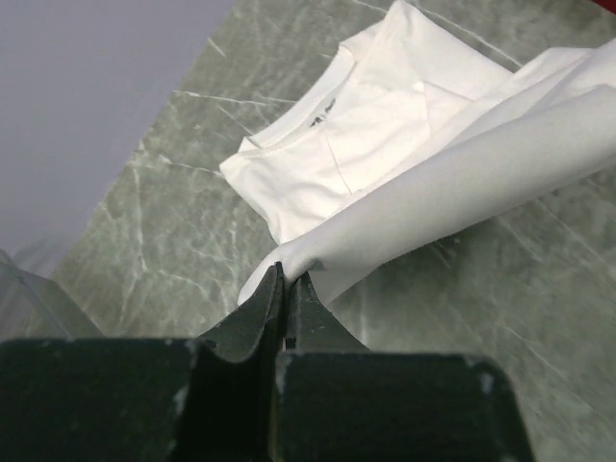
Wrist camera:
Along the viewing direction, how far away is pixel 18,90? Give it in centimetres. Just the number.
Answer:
42
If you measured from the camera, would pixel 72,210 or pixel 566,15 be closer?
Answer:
pixel 566,15
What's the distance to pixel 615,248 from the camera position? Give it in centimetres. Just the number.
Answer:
25
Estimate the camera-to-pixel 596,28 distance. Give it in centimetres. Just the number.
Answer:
31
